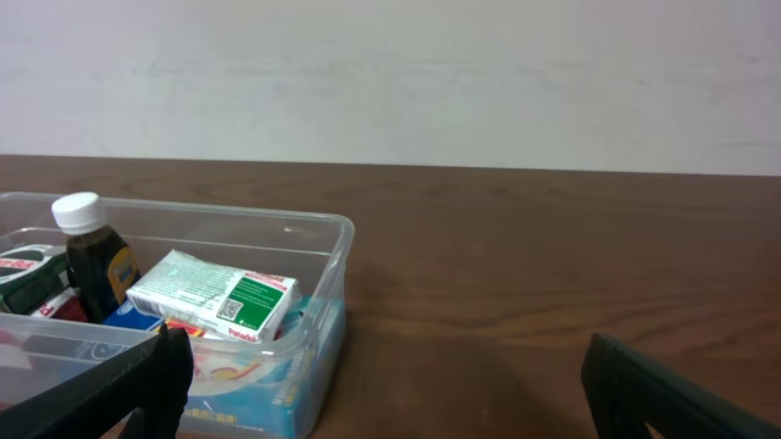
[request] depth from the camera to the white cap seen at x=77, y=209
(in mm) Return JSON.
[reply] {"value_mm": 273}
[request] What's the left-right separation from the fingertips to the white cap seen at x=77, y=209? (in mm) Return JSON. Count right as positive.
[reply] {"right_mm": -217}
